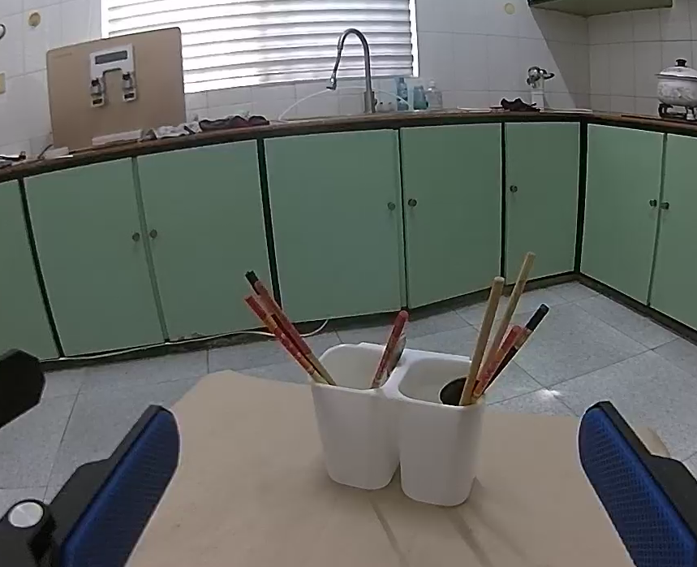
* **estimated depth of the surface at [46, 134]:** 6 feet
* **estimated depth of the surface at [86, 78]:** 5 feet
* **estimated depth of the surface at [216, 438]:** 2 feet
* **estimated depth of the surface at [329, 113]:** 7 feet
